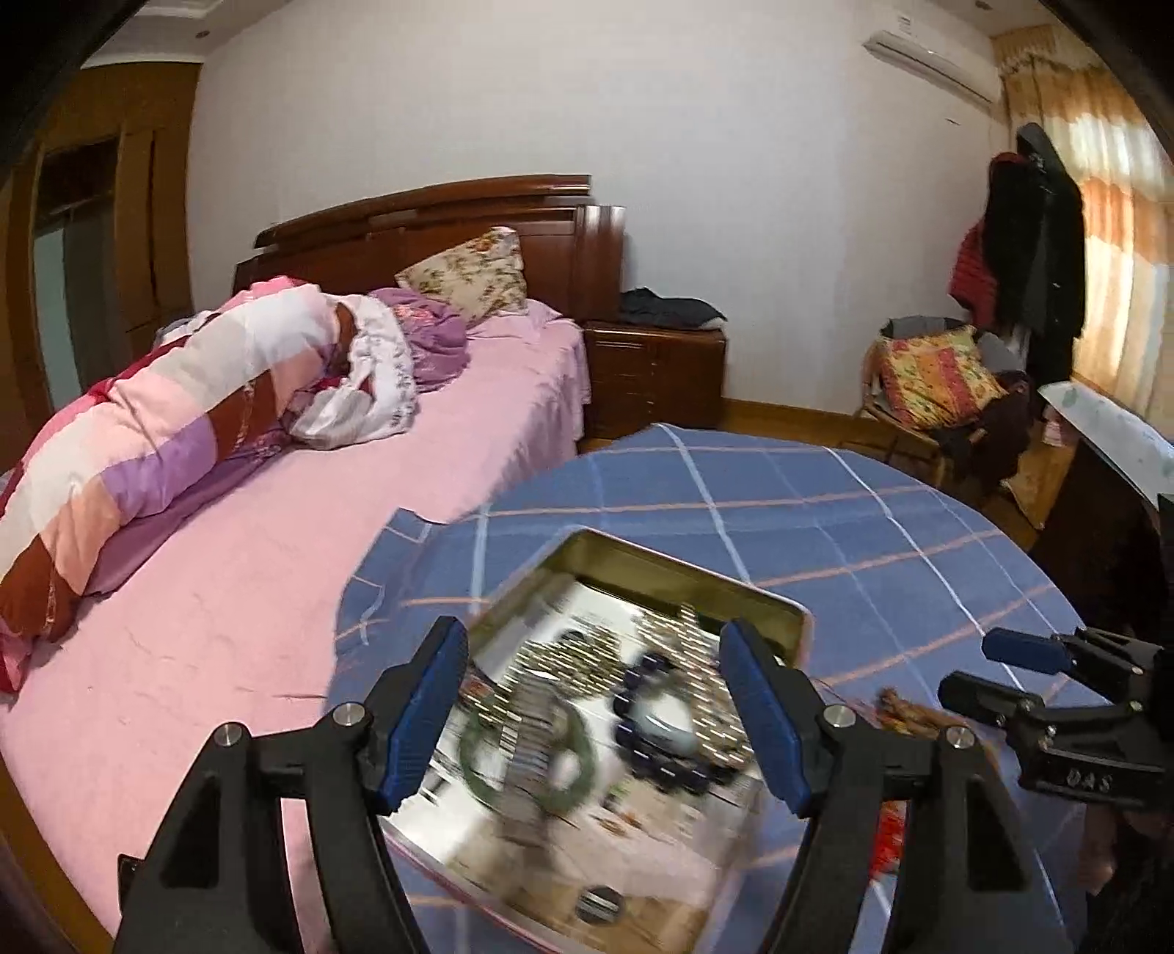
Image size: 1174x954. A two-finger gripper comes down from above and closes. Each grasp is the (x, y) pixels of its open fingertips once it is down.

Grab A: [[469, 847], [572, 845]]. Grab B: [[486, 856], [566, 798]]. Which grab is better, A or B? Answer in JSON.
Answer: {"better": "A", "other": "slips"}

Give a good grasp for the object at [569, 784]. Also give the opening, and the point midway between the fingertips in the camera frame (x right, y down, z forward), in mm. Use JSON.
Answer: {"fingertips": [[454, 809], [613, 831]], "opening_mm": 66, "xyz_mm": [-24, 128, 149]}

